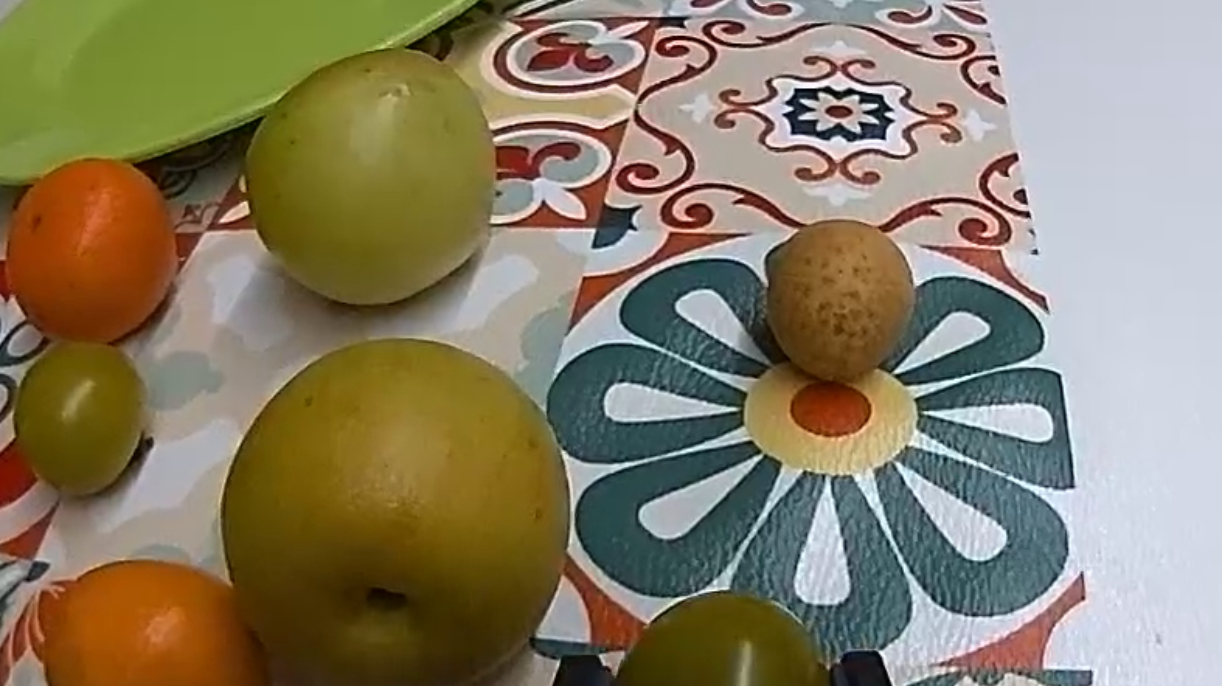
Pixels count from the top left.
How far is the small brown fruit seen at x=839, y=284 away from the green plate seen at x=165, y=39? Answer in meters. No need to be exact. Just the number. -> 0.25
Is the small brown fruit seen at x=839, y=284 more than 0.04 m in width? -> No
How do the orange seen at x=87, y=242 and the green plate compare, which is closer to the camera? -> orange
